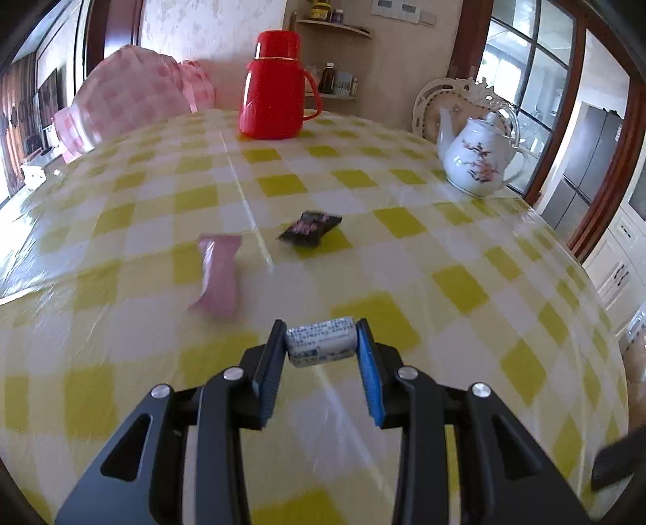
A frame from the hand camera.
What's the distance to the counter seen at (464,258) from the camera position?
0.262m
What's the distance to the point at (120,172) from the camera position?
0.311m
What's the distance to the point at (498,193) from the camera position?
0.477m
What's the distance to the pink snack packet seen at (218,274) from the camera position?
0.168m
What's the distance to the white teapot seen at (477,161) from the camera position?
0.350m
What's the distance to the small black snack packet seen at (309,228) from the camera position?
0.224m
